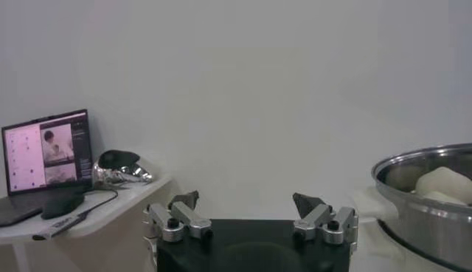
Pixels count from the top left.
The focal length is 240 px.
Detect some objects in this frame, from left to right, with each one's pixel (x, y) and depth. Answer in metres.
- black laptop: [46, 159], 0.848 m
- black computer mouse: [62, 205], 0.553 m
- black plastic object: [115, 160], 0.729 m
- stainless steel pot: [440, 232], 0.251 m

